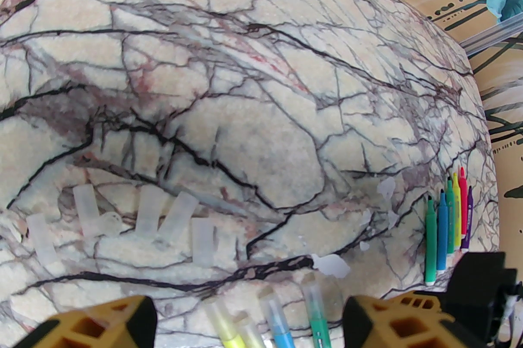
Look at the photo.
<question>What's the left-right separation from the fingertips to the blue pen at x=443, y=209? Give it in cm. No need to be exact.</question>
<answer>29 centimeters right</answer>
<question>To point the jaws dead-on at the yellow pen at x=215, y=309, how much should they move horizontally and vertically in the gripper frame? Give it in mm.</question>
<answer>18 millimeters left, 98 millimeters down</answer>
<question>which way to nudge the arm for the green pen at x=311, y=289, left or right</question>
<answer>right</answer>
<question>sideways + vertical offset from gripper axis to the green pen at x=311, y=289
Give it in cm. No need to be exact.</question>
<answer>6 centimeters right, 12 centimeters down</answer>
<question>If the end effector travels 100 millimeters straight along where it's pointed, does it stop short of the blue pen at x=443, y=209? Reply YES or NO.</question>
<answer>YES</answer>
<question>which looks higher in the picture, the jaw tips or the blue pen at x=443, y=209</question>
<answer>the blue pen at x=443, y=209</answer>
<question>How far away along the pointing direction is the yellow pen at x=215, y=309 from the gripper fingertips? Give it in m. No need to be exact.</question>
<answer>0.07 meters</answer>
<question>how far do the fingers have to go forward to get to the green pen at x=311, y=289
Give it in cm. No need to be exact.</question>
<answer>10 centimeters</answer>
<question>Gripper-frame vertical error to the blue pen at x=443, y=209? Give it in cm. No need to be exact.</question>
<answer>12 centimeters down</answer>
